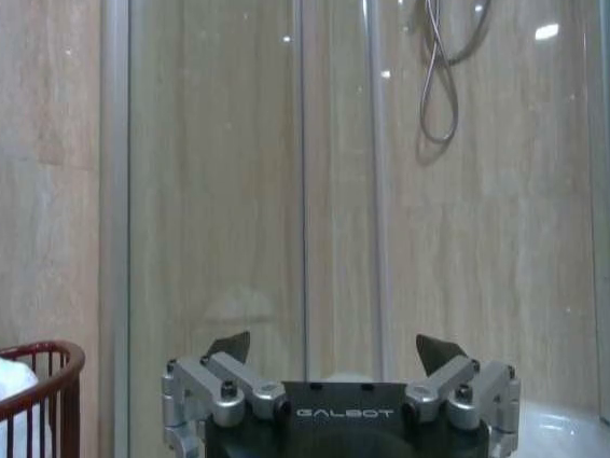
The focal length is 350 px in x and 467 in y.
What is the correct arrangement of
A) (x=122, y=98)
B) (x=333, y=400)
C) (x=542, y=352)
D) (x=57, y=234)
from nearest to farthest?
(x=333, y=400)
(x=57, y=234)
(x=122, y=98)
(x=542, y=352)

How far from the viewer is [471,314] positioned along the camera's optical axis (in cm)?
104.3

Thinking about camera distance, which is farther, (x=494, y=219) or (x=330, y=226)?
(x=330, y=226)

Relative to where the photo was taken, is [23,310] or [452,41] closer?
[23,310]

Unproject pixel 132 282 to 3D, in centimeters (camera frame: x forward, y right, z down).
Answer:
(59.7, -29.0, 6.8)

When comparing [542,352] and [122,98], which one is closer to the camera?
[122,98]

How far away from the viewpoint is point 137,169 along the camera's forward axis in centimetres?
61.6

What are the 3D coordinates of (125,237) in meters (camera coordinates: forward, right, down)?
(0.599, -0.302, 0.011)

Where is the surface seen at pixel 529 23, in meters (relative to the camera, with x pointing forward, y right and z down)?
(1.013, 0.667, -0.459)

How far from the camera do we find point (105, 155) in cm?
61.0

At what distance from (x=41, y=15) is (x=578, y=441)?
4.136 feet

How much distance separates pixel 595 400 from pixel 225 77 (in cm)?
106.3

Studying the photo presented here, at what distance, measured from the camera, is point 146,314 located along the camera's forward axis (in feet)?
1.985

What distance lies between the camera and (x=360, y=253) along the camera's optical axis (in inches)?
47.69

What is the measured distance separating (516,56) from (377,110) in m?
0.845

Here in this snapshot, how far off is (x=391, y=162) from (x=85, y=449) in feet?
3.245

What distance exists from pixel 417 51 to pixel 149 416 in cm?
109.4

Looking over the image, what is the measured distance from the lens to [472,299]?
3.430ft

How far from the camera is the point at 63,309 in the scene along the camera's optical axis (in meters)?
0.544

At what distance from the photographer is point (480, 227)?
1.045 m

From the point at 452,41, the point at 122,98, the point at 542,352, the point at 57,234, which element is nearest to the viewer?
the point at 57,234

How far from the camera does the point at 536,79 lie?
0.998m

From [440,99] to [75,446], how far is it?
111.8 centimetres
